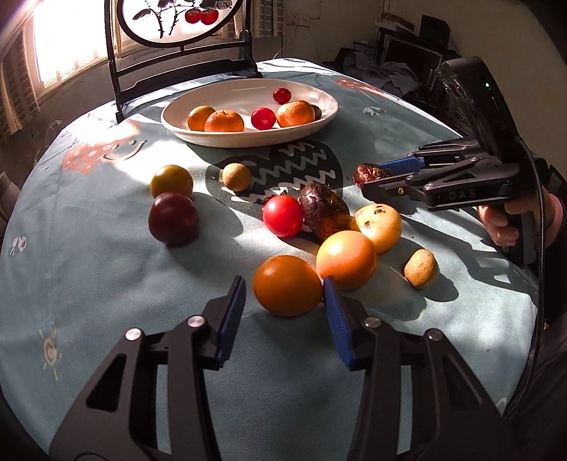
(1) Reading the image from right to left, which do you come to first, the red fruit at column 174, row 218 or the smooth orange fruit at column 288, row 288?
Solution: The smooth orange fruit
(2) If the camera image were flipped horizontally, on which side of the red fruit at column 174, row 218 would the smooth orange fruit at column 288, row 288 appear, left or right?
Solution: Left
